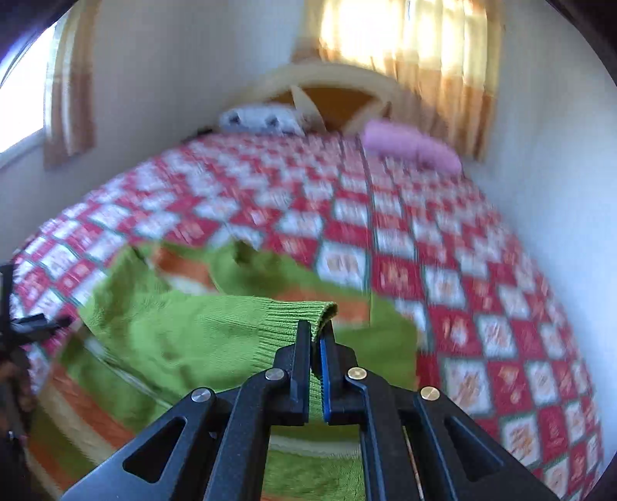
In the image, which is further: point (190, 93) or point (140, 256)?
point (190, 93)

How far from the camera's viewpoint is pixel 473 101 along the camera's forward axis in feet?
3.370

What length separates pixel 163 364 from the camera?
190mm

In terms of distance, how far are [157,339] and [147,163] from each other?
0.876m

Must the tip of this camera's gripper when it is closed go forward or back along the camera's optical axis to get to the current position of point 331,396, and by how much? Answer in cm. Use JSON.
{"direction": "back", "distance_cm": 6.0}

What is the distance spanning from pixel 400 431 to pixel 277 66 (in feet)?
6.063

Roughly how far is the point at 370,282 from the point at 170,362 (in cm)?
28.7

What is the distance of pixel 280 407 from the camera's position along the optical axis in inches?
2.57

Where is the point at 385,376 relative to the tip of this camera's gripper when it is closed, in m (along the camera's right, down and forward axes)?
(0.077, 0.076, 0.086)

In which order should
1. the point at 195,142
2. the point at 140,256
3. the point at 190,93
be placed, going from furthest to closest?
the point at 190,93 > the point at 195,142 > the point at 140,256

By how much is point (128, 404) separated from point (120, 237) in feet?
1.125

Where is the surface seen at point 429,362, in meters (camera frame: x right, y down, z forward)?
(0.148, 0.118, 0.249)

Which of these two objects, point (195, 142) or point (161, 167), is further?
point (195, 142)

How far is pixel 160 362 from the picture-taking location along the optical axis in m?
0.191

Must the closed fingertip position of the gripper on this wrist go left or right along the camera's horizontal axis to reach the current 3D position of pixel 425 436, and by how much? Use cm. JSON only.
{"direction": "right", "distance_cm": 3.3}

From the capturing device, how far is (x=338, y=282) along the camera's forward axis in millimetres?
341

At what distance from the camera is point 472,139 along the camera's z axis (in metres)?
1.187

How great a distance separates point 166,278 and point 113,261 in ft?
0.348

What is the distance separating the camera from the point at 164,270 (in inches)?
12.08

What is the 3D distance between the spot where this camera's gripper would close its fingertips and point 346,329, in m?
0.145

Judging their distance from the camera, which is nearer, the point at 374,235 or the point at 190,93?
the point at 374,235

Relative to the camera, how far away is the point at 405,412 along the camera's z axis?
0.205ft

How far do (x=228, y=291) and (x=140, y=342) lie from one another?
5.24 inches

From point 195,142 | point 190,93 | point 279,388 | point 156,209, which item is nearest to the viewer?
point 279,388

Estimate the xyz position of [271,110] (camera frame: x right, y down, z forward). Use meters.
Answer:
(-0.217, -0.903, 1.149)

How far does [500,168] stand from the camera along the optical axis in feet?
4.255

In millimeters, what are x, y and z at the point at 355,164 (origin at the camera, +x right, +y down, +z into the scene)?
(177, -388, 832)
